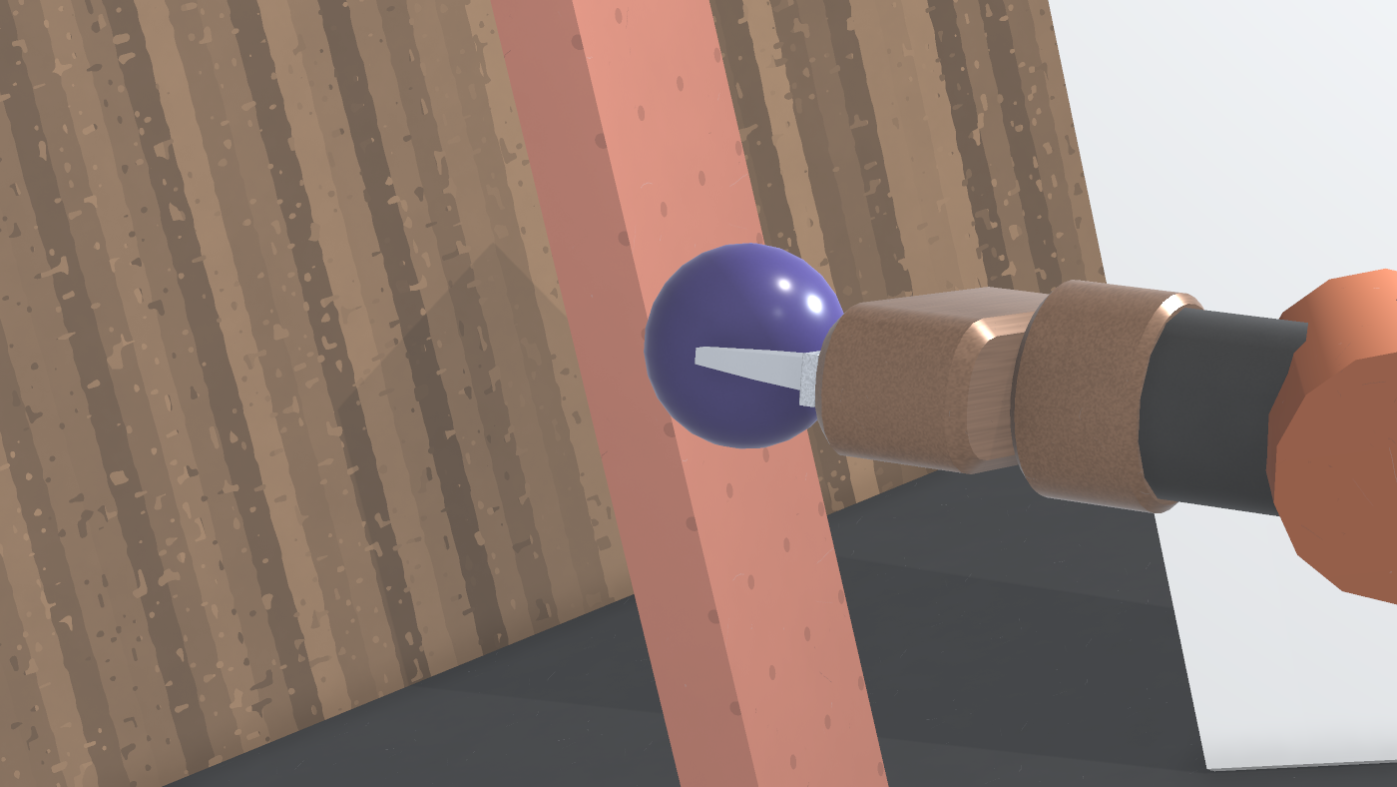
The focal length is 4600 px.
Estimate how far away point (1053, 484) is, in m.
1.417
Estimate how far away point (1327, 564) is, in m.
1.351
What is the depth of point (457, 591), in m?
4.081
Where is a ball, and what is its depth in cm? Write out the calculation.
Position in the image: (736, 317)
Edges: (713, 443), (763, 245)
Size in the image = √((763 - 713)² + (443 - 245)²) = 204 px
Physical size ≈ 6.6 cm
Distance from the camera = focal length · physical size / size in the image = 4600 · 6.6 / 204 = 148.8 cm
